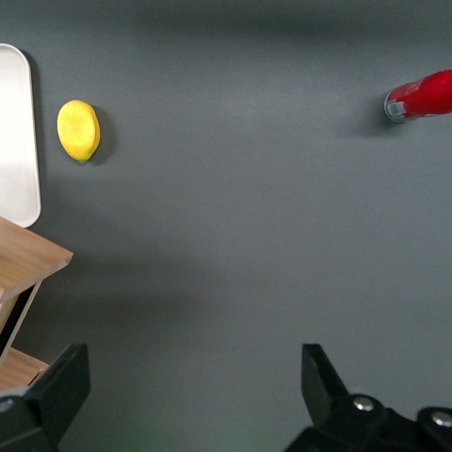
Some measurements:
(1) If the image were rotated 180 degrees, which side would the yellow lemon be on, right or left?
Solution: right
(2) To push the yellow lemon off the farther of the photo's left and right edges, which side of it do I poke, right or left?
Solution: left
